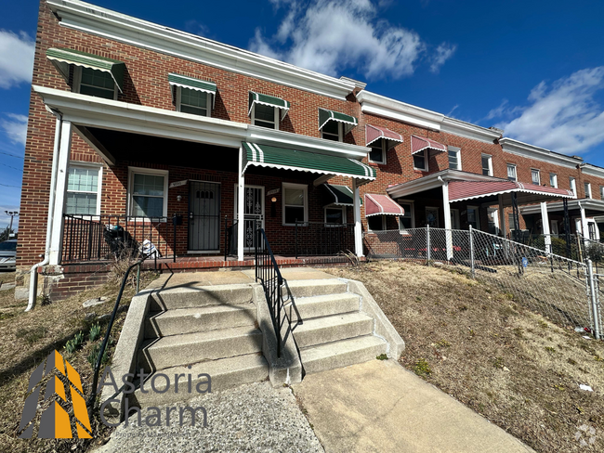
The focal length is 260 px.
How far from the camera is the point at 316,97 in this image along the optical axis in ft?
33.6

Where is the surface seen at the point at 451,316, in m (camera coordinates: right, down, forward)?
(2.62, 1.58, 4.50)

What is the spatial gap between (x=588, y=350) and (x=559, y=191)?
8695 mm

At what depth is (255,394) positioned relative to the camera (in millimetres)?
2766

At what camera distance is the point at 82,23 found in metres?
7.19

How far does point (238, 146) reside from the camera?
6.52 m

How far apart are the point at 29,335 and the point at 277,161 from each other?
16.9 ft

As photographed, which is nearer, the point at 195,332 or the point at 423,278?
the point at 195,332

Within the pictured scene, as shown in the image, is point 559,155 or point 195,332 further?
point 559,155

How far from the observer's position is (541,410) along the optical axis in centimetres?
264

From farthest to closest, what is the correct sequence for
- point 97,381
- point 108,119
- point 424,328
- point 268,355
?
point 108,119 → point 424,328 → point 268,355 → point 97,381

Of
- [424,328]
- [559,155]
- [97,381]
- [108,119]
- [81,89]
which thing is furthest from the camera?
[559,155]

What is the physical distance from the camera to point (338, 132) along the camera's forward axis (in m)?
10.4

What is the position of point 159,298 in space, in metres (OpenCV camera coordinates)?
(-1.97, 0.99, 3.53)

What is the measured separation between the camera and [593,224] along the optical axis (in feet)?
57.4

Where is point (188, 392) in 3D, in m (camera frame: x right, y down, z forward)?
(-1.19, 1.74, 2.69)

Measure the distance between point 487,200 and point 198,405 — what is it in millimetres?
14317

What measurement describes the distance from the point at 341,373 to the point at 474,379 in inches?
63.2

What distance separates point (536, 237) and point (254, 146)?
48.8 feet

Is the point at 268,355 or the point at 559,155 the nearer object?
the point at 268,355

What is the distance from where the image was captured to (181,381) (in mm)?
2732

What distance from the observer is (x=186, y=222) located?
8.01 metres

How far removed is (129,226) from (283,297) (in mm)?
5757
